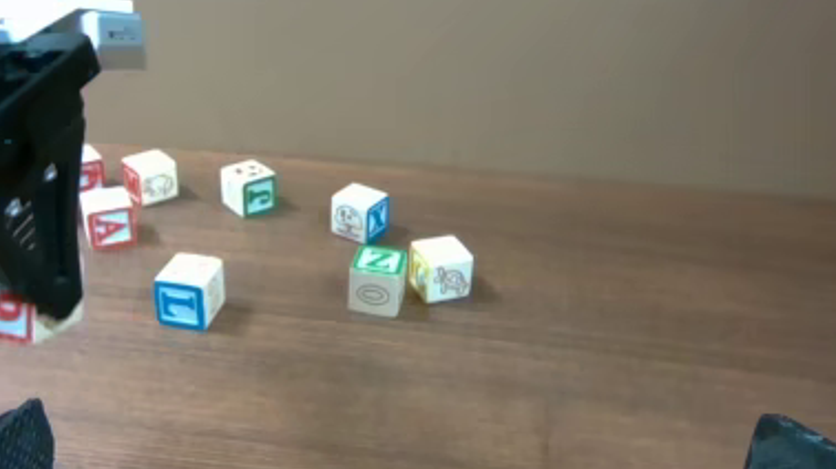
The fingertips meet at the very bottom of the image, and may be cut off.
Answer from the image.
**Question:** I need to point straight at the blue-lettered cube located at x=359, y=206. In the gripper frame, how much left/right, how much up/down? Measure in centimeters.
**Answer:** To line the gripper up with the blue-lettered cube located at x=359, y=206 in its own frame, it should move 3.1 cm left and 15.2 cm down.

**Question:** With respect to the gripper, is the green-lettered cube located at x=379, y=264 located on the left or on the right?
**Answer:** The answer is left.

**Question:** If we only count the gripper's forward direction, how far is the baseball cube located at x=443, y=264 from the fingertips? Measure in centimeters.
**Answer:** 31.1 cm or so.

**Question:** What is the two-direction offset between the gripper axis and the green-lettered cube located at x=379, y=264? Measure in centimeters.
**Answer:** Move the gripper 1.5 cm left and 15.2 cm down.

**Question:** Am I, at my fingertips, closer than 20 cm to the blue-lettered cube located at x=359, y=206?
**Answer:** Nope

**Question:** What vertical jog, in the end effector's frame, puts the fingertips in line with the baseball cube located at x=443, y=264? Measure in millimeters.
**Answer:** In gripper coordinates, the vertical correction needed to align with the baseball cube located at x=443, y=264 is 156 mm down.

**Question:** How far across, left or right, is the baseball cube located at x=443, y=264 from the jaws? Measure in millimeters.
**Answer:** From here, 24 mm right.

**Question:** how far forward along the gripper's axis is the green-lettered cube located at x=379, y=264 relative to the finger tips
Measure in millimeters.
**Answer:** 303 mm from the fingertips.

